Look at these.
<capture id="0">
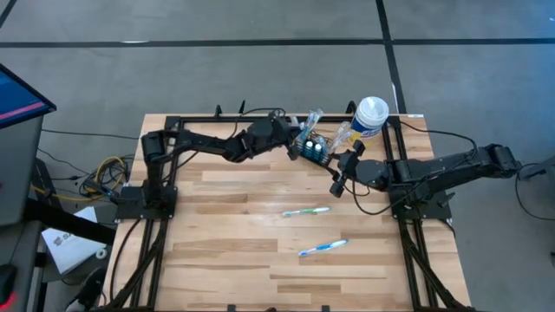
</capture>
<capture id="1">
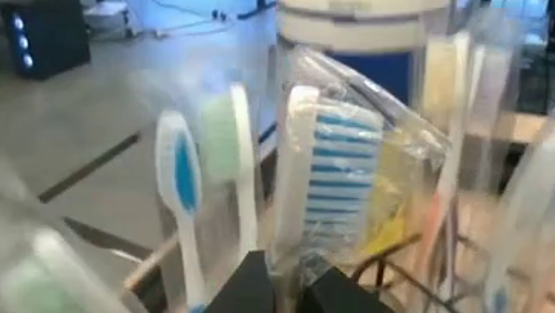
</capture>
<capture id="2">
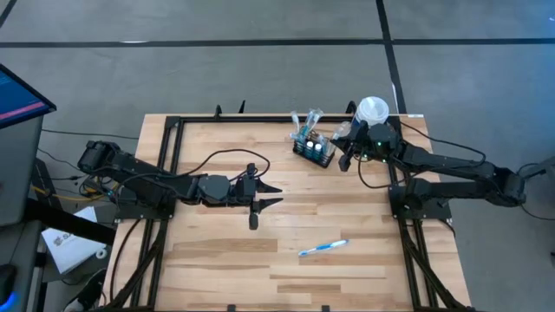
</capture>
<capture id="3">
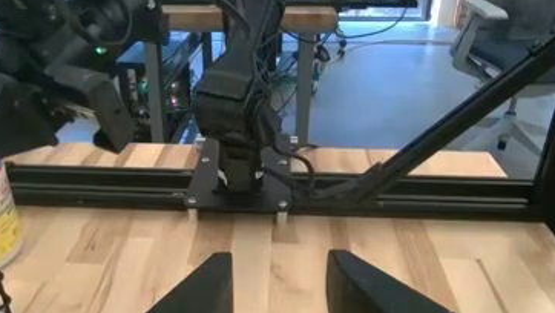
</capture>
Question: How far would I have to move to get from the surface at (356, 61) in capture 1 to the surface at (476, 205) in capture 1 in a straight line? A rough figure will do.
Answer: 0.1 metres

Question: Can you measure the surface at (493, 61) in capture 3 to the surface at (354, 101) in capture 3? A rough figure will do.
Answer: 1.0 metres

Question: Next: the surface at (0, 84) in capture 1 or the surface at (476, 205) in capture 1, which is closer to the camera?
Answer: the surface at (476, 205) in capture 1

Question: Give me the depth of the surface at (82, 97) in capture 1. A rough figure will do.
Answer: 2.8 metres

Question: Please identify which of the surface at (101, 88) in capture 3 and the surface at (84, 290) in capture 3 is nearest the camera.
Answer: the surface at (101, 88) in capture 3

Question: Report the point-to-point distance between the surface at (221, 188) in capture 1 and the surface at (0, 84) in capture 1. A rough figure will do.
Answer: 3.4 metres

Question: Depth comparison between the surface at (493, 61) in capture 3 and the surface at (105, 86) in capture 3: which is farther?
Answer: the surface at (493, 61) in capture 3

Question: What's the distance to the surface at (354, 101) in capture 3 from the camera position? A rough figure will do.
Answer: 3.1 metres

